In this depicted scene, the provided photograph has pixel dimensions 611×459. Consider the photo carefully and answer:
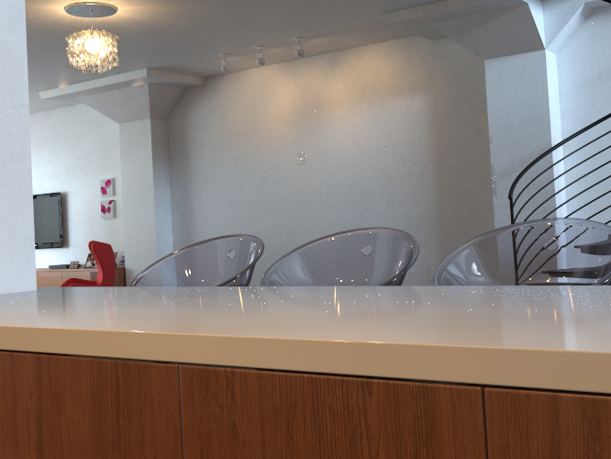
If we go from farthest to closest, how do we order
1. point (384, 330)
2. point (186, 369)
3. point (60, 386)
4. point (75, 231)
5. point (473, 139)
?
point (75, 231) > point (473, 139) > point (60, 386) > point (186, 369) > point (384, 330)

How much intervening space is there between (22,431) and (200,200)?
8.79m

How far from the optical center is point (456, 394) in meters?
1.11

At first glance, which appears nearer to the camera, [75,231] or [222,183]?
[222,183]

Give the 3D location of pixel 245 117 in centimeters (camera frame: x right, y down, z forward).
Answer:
(-74, -137, 993)

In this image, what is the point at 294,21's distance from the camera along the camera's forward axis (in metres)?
7.68

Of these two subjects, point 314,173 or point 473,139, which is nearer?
point 473,139

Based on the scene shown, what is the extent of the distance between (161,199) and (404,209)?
3483 millimetres

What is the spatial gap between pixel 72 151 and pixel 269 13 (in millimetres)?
5534

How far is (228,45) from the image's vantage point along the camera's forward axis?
8.53m

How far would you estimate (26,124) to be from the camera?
288 centimetres

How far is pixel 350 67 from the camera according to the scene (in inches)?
355

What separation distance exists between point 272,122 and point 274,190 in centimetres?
81

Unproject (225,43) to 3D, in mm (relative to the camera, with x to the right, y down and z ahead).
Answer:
(-841, -1946, 8441)

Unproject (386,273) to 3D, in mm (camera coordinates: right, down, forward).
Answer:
(273, 146, 2741)

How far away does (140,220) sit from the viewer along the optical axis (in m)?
10.6

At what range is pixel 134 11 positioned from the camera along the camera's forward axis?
7.03 metres

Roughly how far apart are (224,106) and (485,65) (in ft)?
11.9

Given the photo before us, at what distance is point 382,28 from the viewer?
8168mm

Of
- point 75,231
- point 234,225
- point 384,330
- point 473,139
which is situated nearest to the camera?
point 384,330

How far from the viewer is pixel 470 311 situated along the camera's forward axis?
1498 mm

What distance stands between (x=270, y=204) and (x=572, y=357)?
8.78 meters

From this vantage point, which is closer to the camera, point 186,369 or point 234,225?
point 186,369
